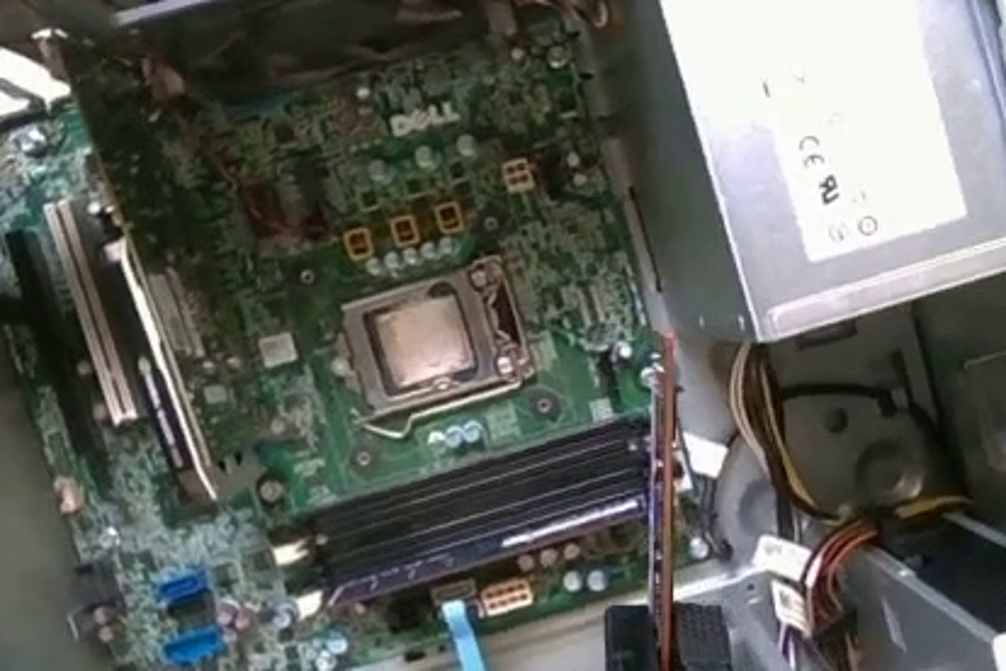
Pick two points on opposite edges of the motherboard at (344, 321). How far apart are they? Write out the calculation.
Actual size ~ 24.7 cm
Endpoints: (30, 412), (631, 240)
Apparent size = sqrt((631 - 30)**2 + (412 - 240)**2) = 625 px
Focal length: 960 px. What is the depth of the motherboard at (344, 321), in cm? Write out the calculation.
Depth = focal length * actual size / apparent size = 960 * 24.7 / 625 = 37.9 cm
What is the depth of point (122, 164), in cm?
31.6
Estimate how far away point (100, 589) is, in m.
0.374
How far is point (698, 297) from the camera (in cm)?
31.3
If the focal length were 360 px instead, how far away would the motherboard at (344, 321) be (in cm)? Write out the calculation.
Depth = focal length * actual size / apparent size = 360 * 24.7 / 625 = 14.2 cm
